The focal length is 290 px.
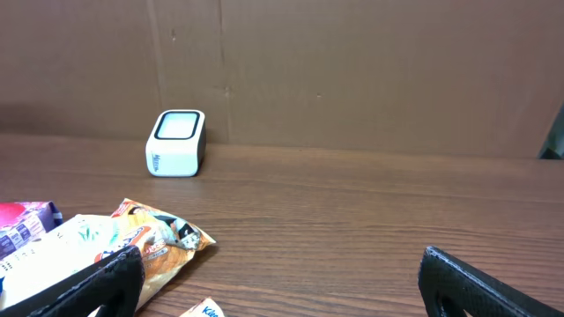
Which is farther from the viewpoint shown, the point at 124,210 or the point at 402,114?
the point at 402,114

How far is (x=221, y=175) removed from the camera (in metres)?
0.516

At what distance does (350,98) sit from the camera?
1.911ft

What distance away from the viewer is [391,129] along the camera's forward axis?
0.603 meters

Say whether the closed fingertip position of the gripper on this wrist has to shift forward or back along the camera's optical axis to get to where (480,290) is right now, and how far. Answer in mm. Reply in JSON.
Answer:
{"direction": "back", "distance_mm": 28}

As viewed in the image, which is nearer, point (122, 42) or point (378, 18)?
point (378, 18)

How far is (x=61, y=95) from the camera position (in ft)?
2.119

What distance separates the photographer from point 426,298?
0.090 m

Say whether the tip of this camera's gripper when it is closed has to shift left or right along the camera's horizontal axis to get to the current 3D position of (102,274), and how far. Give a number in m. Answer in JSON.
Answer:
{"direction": "left", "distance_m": 0.046}

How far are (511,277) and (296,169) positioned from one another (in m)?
0.340

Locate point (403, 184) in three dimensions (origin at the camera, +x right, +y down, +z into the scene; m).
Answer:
(0.216, 0.048, 0.498)

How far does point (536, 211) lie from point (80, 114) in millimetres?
905

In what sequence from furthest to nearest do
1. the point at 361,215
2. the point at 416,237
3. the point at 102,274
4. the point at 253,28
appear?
the point at 253,28
the point at 361,215
the point at 416,237
the point at 102,274

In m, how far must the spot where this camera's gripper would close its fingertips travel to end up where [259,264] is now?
0.253

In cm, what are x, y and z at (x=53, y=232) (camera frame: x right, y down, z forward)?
(-24.4, 8.2, 30.6)

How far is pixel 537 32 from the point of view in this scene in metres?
0.499

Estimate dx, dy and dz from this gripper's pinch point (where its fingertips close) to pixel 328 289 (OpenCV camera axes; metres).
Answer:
(0.052, 0.105, 0.206)

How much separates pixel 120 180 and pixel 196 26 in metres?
0.322

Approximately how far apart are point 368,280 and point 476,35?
0.480 metres

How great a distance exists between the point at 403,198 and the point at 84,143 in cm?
67.4

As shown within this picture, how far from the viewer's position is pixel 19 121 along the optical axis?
2.248 feet

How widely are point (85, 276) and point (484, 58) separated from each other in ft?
2.166

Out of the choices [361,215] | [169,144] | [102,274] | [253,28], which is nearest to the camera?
[102,274]

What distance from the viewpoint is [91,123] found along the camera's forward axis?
66.8 cm

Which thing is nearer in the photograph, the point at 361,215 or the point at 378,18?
the point at 361,215

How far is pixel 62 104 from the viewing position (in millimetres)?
654

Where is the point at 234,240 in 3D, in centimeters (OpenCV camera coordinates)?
(-5.7, 10.7, 36.6)
